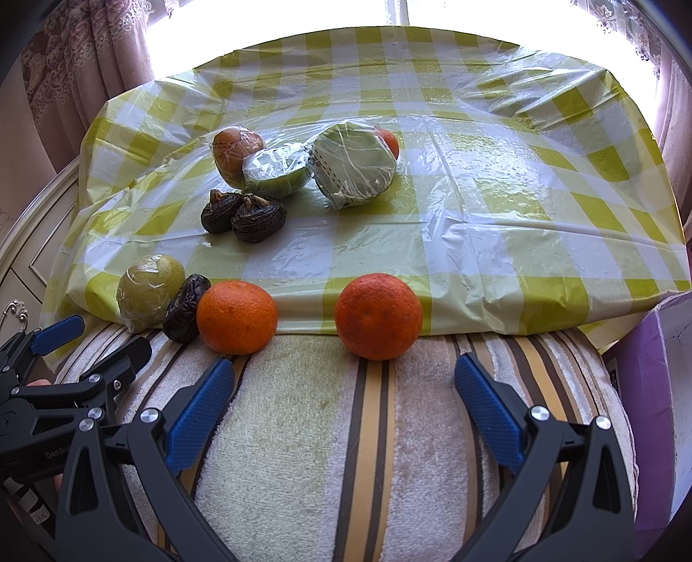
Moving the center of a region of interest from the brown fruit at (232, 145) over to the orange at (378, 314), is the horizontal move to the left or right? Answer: right
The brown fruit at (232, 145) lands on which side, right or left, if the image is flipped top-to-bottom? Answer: left
